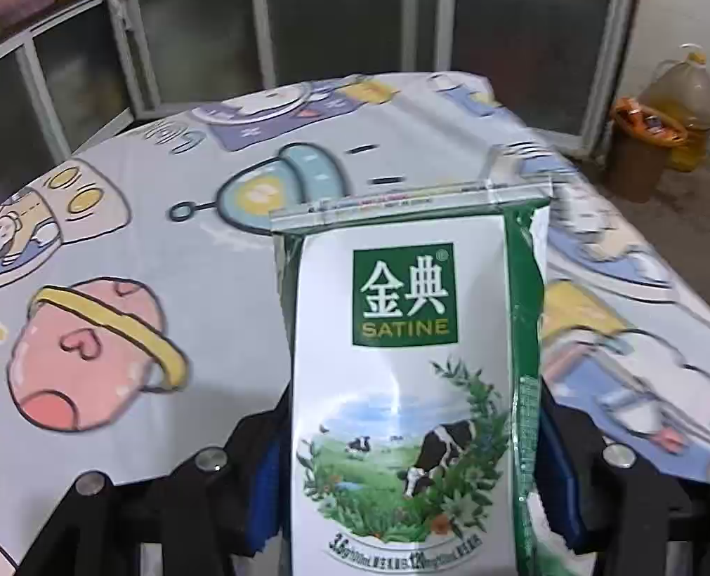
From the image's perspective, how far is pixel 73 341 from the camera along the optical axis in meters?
0.29

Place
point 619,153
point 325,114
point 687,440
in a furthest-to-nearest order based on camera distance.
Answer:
1. point 619,153
2. point 325,114
3. point 687,440

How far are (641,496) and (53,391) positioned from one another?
34.3 cm

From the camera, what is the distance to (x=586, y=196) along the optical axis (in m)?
0.37

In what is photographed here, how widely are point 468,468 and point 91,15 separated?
6.065 feet

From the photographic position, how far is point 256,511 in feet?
0.24

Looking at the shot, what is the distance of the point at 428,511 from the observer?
7.9cm

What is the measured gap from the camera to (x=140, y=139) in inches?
19.13

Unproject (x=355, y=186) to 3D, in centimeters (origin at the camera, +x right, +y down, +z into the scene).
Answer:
(0.0, -9.2, 39.0)

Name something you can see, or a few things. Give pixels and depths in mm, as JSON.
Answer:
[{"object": "flattened milk carton", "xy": [407, 408], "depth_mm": 87}, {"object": "table", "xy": [84, 240], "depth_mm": 366}]

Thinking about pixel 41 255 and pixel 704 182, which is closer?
pixel 41 255

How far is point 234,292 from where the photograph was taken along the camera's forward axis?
31.2 cm

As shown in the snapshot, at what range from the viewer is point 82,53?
121.5cm

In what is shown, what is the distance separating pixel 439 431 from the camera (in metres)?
0.08

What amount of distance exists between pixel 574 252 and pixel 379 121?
26.9cm

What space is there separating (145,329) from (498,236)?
10.91 inches

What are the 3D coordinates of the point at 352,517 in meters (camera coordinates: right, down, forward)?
(-0.002, 0.047, 0.080)

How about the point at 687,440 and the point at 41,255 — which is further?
the point at 41,255
